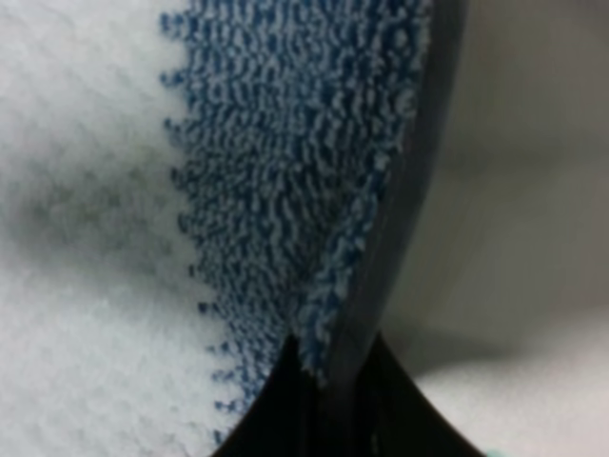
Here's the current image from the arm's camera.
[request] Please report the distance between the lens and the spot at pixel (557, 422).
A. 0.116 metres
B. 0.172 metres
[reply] A
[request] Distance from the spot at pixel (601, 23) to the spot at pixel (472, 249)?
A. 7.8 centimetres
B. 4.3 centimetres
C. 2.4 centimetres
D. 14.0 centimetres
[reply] B
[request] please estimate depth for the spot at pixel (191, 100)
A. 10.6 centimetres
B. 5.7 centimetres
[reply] A
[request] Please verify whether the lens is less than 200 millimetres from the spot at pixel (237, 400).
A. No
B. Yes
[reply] B
